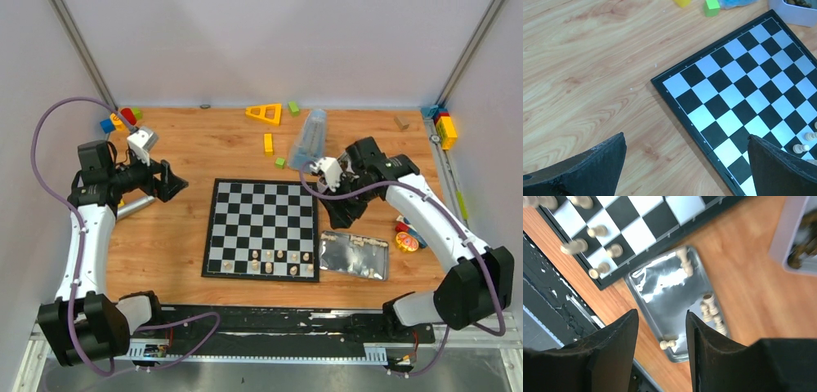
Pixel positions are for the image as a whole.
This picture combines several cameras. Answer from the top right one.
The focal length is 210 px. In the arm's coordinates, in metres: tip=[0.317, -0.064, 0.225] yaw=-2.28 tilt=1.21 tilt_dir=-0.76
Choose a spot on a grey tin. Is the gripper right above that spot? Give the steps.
Grey tin: at (800, 9)
Spot straight below the gripper: (669, 164)
Offset right in the picture: about 0.260 m
Offset up in the picture: about 0.316 m
Picture right, in the arm's axes = (cos(yaw), sin(yaw)) = (cos(-2.28), sin(-2.28)) = (-0.651, -0.759)
Picture up, in the arm's axes = (-sin(yaw), cos(yaw)) = (0.759, -0.651)
Move = offset right * picture right + offset up * picture up = 0.260 * (-0.651, -0.759) + 0.316 * (0.759, -0.651) = (0.071, -0.403) m
New position = tip + move = (0.317, -0.064) + (0.071, -0.403) = (0.388, -0.467) m
Length of the move = sqrt(0.071^2 + (-0.403)^2) = 0.409 m
Lined up (within 0.02 m)? 0.409 >= 0.02, so no
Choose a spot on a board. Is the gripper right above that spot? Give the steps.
Board: at (751, 87)
Spot straight below the gripper: (669, 164)
Offset right in the picture: about 0.148 m
Offset up in the picture: about 0.141 m
Picture right, in the arm's axes = (cos(yaw), sin(yaw)) = (cos(-2.28), sin(-2.28)) = (-0.651, -0.759)
Picture up, in the arm's axes = (-sin(yaw), cos(yaw)) = (0.759, -0.651)
Move = offset right * picture right + offset up * picture up = 0.148 * (-0.651, -0.759) + 0.141 * (0.759, -0.651) = (0.011, -0.204) m
New position = tip + move = (0.317, -0.064) + (0.011, -0.204) = (0.328, -0.268) m
Length of the move = sqrt(0.011^2 + (-0.204)^2) = 0.204 m
Lined up (within 0.02 m)? 0.204 >= 0.02, so no
